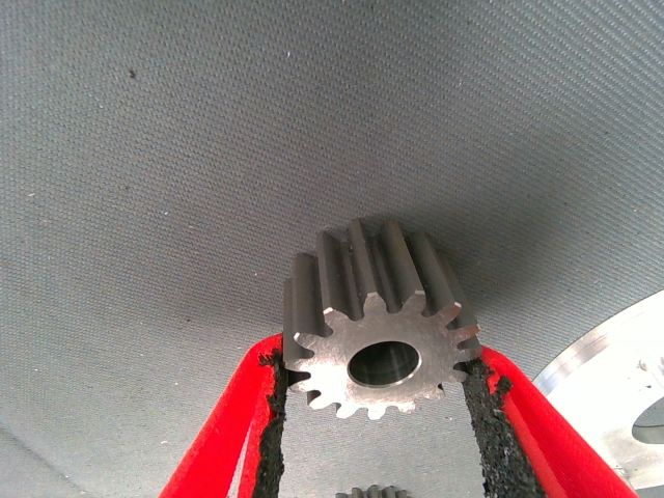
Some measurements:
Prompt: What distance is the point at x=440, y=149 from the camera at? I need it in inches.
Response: Depth: 3.2 inches.

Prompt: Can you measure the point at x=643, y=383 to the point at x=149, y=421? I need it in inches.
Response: roughly 6.4 inches

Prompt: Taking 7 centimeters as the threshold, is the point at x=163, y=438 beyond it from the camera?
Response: Yep

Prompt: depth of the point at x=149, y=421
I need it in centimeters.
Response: It's roughly 12.9 centimeters from the lens.

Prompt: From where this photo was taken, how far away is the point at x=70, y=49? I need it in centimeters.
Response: It's about 6.4 centimeters away.

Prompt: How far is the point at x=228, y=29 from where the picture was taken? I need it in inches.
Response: About 2.6 inches.

